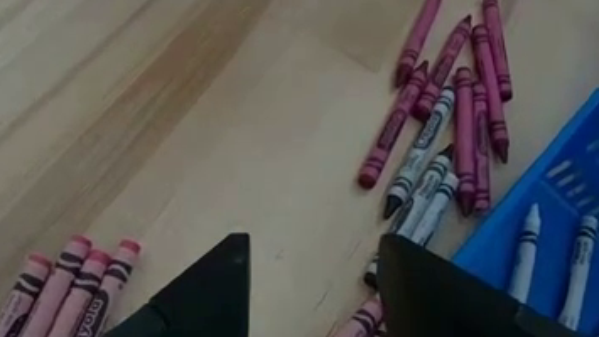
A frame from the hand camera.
what depth is point (x=415, y=206) at

10 inches

Find the distance between point (x=223, y=169) and the camera.

9 inches

How much is the distance from point (x=334, y=96) to point (x=415, y=206)?

3 inches

What is the distance between the camera and point (x=481, y=213)?

11 inches

Tell me if point (x=215, y=34) is nearer to the camera than 7 inches.

no

Which lies at a shorter distance from the camera: point (x=501, y=36) or point (x=334, y=96)?

point (x=334, y=96)

How far from point (x=215, y=34) is point (x=501, y=36)?

7 inches

